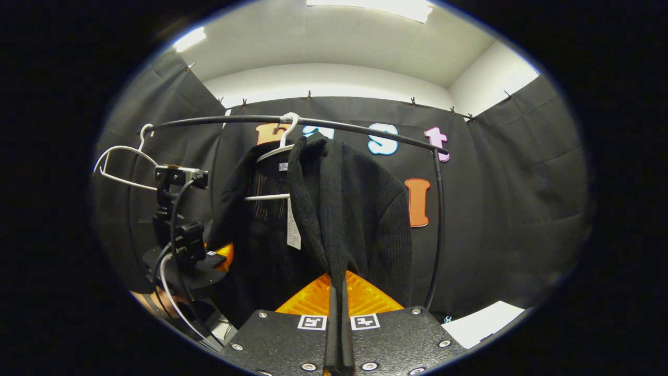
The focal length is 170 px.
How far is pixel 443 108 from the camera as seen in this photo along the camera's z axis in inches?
45.65

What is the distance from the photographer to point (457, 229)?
0.888 metres

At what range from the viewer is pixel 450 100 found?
173.9cm

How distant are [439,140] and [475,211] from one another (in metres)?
0.655

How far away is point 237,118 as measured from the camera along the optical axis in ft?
0.986

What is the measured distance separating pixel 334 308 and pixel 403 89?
2.520m

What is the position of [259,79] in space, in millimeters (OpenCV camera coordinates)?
(-868, -1459, 1351)

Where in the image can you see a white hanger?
(274, 152)

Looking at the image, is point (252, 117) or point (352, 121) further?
point (352, 121)

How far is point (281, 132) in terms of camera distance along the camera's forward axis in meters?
1.046

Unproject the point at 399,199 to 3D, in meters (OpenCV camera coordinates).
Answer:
(0.079, 0.010, 0.196)

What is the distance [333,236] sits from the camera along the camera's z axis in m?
0.148

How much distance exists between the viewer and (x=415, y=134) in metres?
1.043

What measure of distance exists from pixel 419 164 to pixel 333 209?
3.363 feet

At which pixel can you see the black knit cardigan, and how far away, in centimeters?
(359, 220), 20.5 centimeters

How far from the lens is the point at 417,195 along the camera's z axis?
949mm

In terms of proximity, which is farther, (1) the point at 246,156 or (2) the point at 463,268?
(2) the point at 463,268

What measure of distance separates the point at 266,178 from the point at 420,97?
7.824ft

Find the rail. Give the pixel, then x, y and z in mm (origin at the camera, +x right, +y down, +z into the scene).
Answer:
(364, 130), at (69, -166, 368)

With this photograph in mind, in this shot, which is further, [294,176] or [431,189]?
[431,189]
